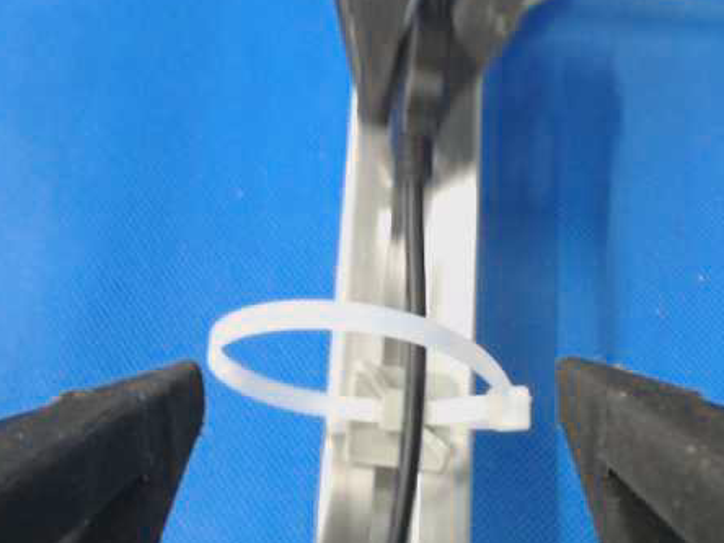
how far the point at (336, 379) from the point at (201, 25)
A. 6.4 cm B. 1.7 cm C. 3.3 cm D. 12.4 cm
D
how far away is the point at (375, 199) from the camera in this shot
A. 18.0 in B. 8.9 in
B
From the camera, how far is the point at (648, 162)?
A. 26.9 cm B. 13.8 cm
A
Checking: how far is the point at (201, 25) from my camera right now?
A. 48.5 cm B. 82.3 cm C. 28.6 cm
C
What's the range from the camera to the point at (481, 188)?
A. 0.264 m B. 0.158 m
A
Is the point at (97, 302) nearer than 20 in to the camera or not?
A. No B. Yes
B
